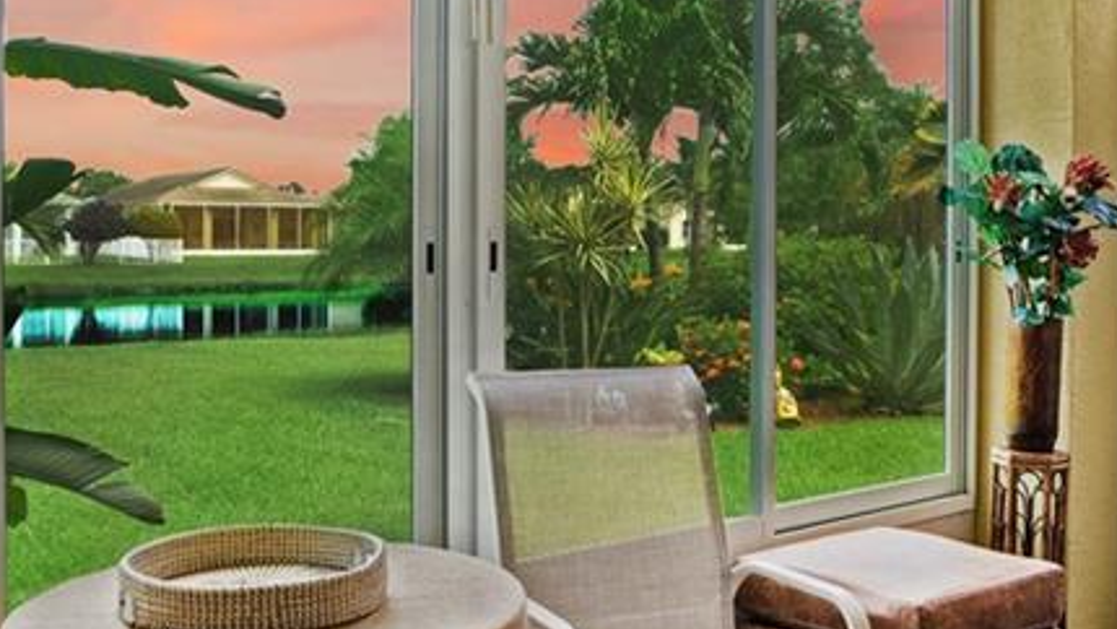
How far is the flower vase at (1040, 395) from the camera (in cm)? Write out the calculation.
Opposite edges: (1043, 321), (1033, 453)
True size ≈ 37.1 cm
Size in pixels = sqrt((1043 - 1033)^2 + (453 - 321)^2) = 132 px
Focal length ≈ 1360 px
Distance from the camera = focal length * true size / size in pixels = 1360 * 37.1 / 132 = 382.2 cm
